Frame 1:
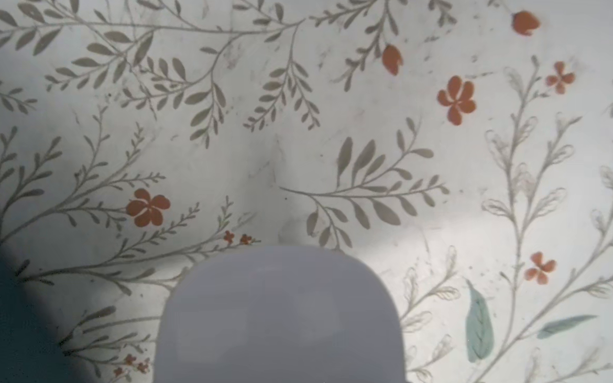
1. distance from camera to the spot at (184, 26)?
around 12.6 cm
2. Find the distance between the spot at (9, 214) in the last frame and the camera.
around 12.0 cm
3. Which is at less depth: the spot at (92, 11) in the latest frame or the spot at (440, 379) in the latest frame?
the spot at (92, 11) in the latest frame
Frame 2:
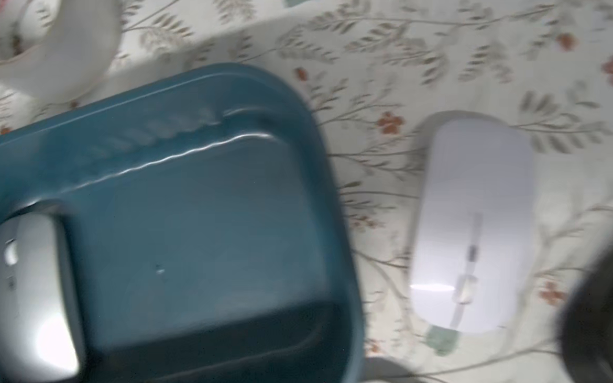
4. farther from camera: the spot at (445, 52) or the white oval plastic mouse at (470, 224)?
the spot at (445, 52)
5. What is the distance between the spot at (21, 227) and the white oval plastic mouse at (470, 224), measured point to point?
around 27.3 cm
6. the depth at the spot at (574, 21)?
around 21.8 cm
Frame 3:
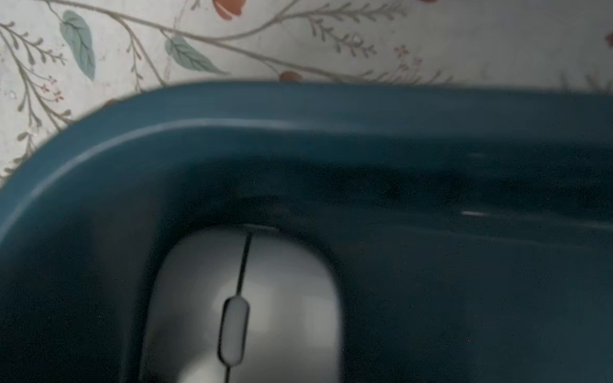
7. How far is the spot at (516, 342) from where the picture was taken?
around 10.0 cm
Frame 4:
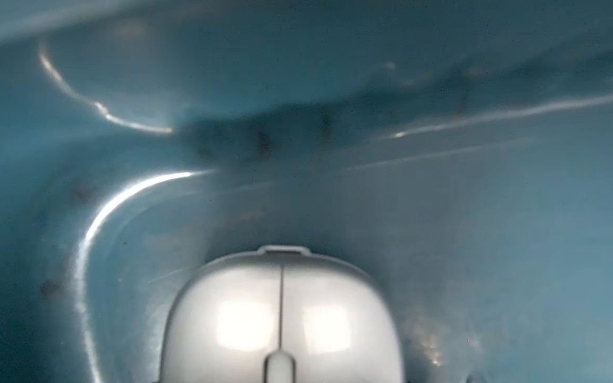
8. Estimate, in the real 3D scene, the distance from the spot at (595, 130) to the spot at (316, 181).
around 6.5 cm
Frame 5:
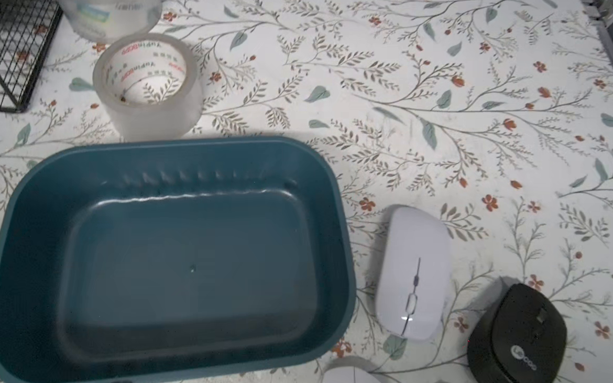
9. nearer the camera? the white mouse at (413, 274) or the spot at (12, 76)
the white mouse at (413, 274)
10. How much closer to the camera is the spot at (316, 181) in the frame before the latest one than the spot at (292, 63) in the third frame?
2.1 cm
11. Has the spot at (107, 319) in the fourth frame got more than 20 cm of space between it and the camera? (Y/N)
N
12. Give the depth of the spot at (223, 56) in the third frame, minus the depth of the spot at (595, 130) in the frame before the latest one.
2.4 cm
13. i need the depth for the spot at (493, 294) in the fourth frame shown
around 9.1 cm
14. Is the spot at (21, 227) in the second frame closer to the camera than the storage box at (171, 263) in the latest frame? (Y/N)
Y
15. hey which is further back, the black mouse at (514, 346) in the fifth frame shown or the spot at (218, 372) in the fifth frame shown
the black mouse at (514, 346) in the fifth frame shown
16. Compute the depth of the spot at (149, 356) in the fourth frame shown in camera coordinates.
around 9.3 cm
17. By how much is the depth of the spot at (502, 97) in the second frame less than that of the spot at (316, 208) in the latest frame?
10.0 cm
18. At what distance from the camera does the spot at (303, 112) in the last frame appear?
around 39.2 cm
